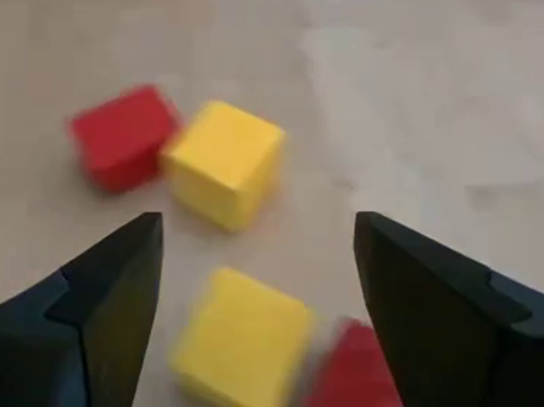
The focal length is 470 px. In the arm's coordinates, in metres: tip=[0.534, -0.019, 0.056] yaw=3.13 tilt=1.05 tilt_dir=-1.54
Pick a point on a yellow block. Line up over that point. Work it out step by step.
Yellow block: pixel (241, 338)
Spot straight below the gripper: (257, 277)
Offset right in the picture ≈ -0.006 m
Offset up in the picture ≈ -0.016 m
Picture right, in the arm's axes = (cos(yaw), sin(yaw)) = (cos(3.13), sin(3.13)) = (-1.000, 0.012)
Picture up, in the arm's axes = (-sin(yaw), cos(yaw)) = (-0.012, -1.000)
Move = offset right × picture right + offset up × picture up = -0.006 × (-1.000, 0.012) + (-0.016) × (-0.012, -1.000) = (0.006, 0.016) m
New position = tip + move = (0.534, -0.019) + (0.006, 0.016) = (0.540, -0.003) m
Length of the move = √(0.006² + 0.016²) = 0.017 m
Lined up to begin with (within 0.02 m)? 0.017 < 0.02, so yes
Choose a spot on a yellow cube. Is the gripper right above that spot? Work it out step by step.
Yellow cube: pixel (223, 163)
Spot straight below the gripper: (257, 277)
Offset right in the picture ≈ -0.009 m
Offset up in the picture ≈ 0.039 m
Picture right, in the arm's axes = (cos(yaw), sin(yaw)) = (cos(3.13), sin(3.13)) = (-1.000, 0.012)
Picture up, in the arm's axes = (-sin(yaw), cos(yaw)) = (-0.012, -1.000)
Move = offset right × picture right + offset up × picture up = -0.009 × (-1.000, 0.012) + 0.039 × (-0.012, -1.000) = (0.009, -0.039) m
New position = tip + move = (0.534, -0.019) + (0.009, -0.039) = (0.543, -0.058) m
Length of the move = √(0.009² + (-0.039)²) = 0.040 m
Lined up (within 0.02 m)? 0.040 ≥ 0.02, so no
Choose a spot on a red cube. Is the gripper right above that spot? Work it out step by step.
Red cube: pixel (123, 135)
Spot straight below the gripper: (257, 277)
Offset right in the picture ≈ -0.047 m
Offset up in the picture ≈ 0.058 m
Picture right, in the arm's axes = (cos(yaw), sin(yaw)) = (cos(3.13), sin(3.13)) = (-1.000, 0.012)
Picture up, in the arm's axes = (-sin(yaw), cos(yaw)) = (-0.012, -1.000)
Move = offset right × picture right + offset up × picture up = -0.047 × (-1.000, 0.012) + 0.058 × (-0.012, -1.000) = (0.046, -0.059) m
New position = tip + move = (0.534, -0.019) + (0.046, -0.059) = (0.580, -0.078) m
Length of the move = √(0.046² + (-0.059)²) = 0.075 m
Lined up (within 0.02 m)? 0.075 ≥ 0.02, so no
